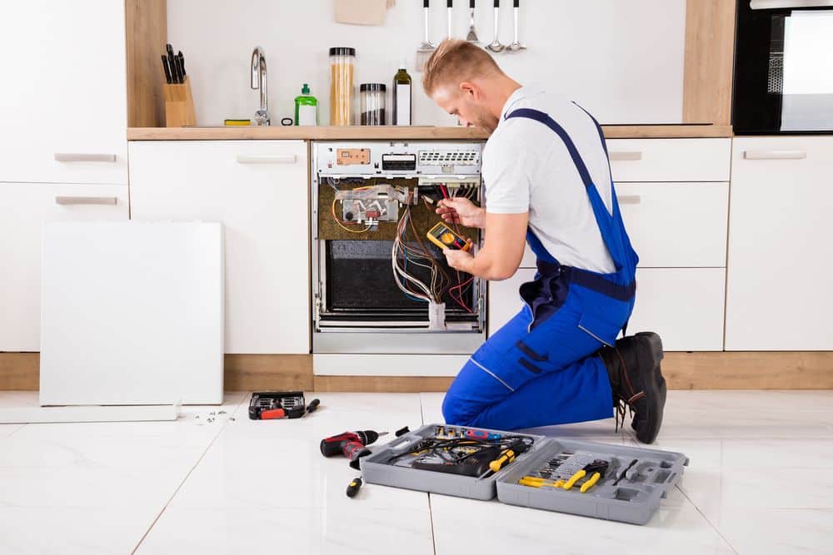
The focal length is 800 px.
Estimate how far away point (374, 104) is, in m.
3.18
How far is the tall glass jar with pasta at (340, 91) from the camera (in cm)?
321.9
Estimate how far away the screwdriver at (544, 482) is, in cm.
168.8
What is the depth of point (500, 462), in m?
1.81
